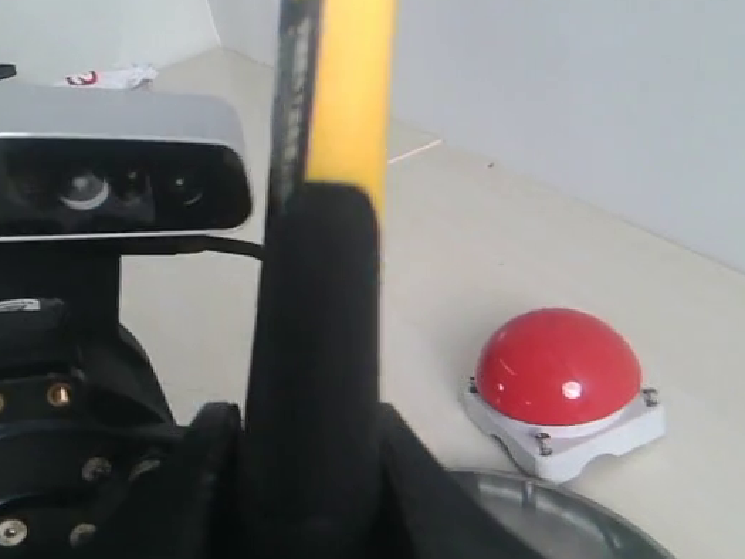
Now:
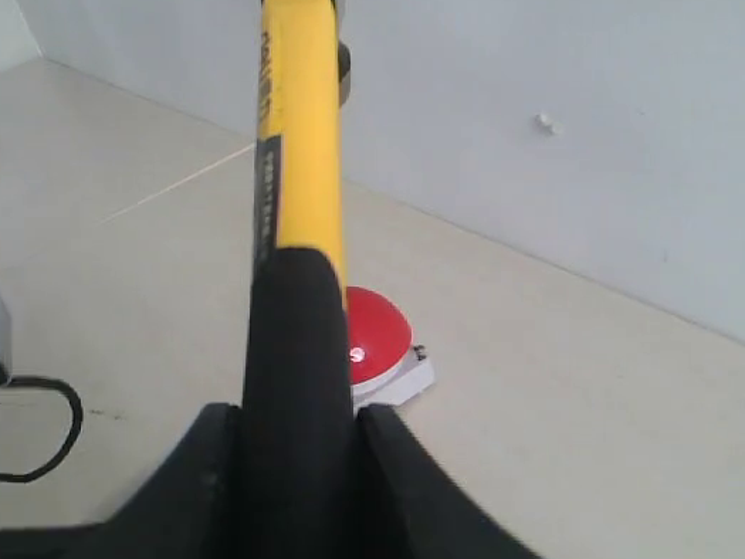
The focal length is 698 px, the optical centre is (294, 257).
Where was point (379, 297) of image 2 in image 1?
[605, 327]
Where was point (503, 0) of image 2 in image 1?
out of view
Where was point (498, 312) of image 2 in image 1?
out of view
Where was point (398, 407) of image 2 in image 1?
[613, 458]
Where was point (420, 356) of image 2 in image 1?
[650, 402]
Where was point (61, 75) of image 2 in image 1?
[239, 64]
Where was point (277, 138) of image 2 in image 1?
moved
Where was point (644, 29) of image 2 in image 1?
out of view
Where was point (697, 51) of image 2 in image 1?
out of view
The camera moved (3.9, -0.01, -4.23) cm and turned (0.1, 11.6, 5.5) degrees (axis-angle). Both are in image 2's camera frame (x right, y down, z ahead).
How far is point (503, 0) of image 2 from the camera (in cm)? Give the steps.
Same point in image 1: out of view, so can't triangulate
Depth by eye ≈ 47.6 cm
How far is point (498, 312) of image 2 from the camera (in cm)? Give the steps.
Same point in image 1: out of view, so can't triangulate
Depth by eye ≈ 53.9 cm
